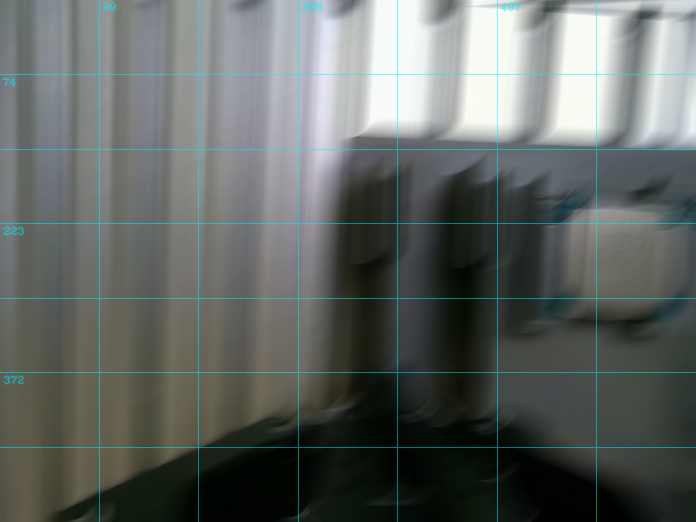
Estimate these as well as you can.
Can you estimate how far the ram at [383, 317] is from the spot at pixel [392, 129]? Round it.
8 cm
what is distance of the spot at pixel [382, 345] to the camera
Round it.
17 cm
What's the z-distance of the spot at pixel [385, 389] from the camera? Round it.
14 cm
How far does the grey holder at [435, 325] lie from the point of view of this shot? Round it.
18 cm
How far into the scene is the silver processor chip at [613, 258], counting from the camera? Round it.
16 cm
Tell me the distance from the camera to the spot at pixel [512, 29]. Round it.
18 cm
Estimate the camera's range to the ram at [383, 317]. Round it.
17 cm
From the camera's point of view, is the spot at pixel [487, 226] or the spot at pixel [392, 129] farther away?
the spot at pixel [392, 129]
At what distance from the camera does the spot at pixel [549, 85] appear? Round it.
18 cm
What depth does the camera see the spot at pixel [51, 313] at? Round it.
18 cm
